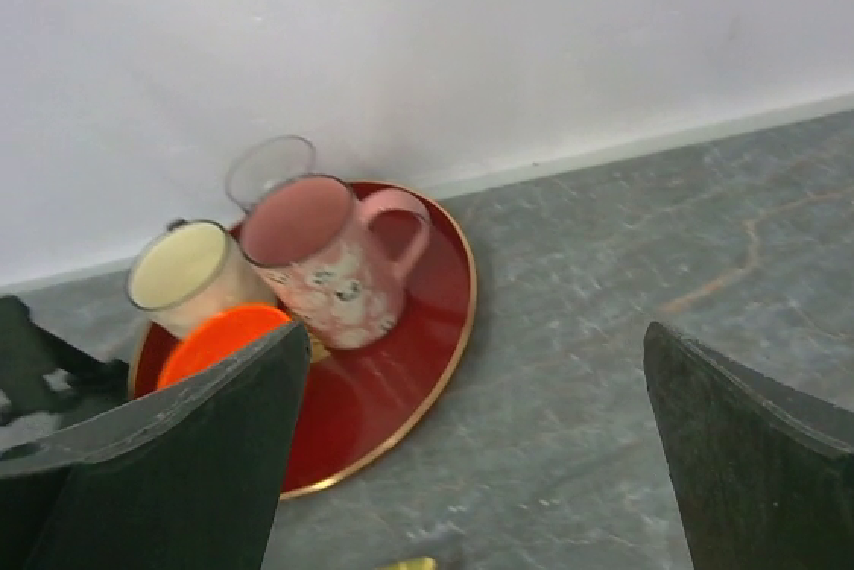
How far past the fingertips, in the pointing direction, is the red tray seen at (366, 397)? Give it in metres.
0.129 metres
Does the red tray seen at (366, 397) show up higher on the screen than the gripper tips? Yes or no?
No
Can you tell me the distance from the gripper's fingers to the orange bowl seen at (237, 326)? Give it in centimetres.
36.4 centimetres
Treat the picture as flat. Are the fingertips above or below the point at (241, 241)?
Below
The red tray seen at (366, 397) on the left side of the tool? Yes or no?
Yes
